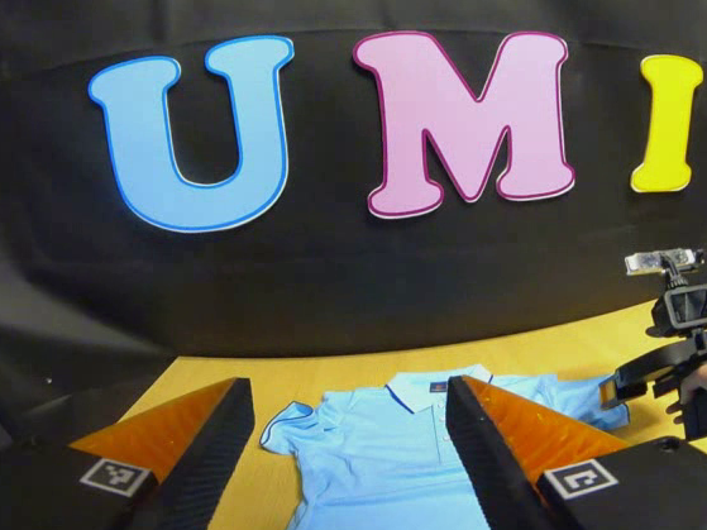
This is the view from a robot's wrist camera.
the surface at 156,227 behind the surface at 187,466 (depth): 20.4 in.
line length the surface at 382,0 to the surface at 156,227: 21.7 in.
depth diff the surface at 90,399 - the surface at 511,133: 5.1 in.
the surface at 321,414 to the surface at 511,133 straight line: 23.1 in.
distant one of the surface at 382,0, the surface at 108,216: The surface at 108,216.
distance from camera to the surface at 321,414: 24.1 in.
3D dist the surface at 90,399 to the surface at 187,466: 33.4 in.
